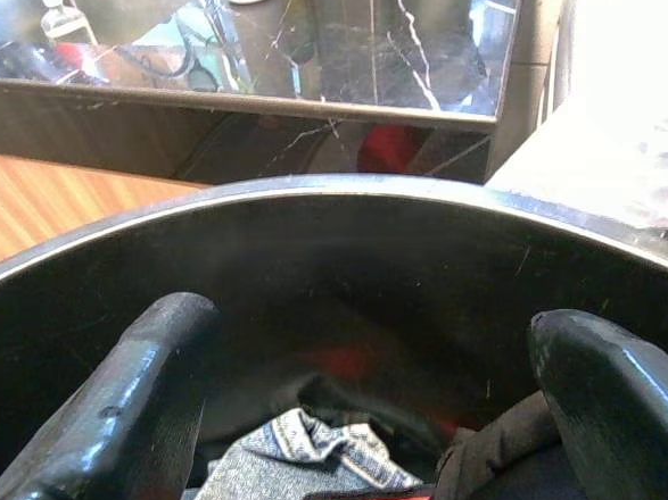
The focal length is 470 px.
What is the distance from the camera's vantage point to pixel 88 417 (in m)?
0.06

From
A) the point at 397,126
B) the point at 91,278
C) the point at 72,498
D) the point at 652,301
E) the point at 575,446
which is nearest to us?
the point at 72,498

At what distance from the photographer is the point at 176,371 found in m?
0.08

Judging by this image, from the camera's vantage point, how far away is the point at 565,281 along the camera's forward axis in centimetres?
14.1

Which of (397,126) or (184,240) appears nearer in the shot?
(184,240)

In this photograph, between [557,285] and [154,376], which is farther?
[557,285]

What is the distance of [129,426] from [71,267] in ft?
0.42

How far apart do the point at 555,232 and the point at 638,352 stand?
0.07 metres

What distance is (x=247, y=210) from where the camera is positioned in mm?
168

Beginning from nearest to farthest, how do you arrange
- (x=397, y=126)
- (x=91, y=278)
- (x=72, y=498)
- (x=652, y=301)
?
(x=72, y=498)
(x=652, y=301)
(x=91, y=278)
(x=397, y=126)

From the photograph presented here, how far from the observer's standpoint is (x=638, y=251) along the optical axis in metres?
0.12

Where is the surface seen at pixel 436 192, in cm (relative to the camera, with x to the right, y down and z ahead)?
(3.3, -1.9, 14.9)

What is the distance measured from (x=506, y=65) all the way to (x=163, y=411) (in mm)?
350

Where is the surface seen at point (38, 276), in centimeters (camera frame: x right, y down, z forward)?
(-10.5, 0.9, 16.4)

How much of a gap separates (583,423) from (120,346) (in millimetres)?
82

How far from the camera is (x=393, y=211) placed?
0.16 metres

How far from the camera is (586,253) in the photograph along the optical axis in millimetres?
133

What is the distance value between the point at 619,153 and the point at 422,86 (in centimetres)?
21.1

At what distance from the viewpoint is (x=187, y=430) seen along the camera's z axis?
0.08 meters

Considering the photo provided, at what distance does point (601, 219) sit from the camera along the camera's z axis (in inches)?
5.36

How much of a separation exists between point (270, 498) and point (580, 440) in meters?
0.19

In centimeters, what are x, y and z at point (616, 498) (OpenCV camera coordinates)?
(4.4, 3.9, 7.3)

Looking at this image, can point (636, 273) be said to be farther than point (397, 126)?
No
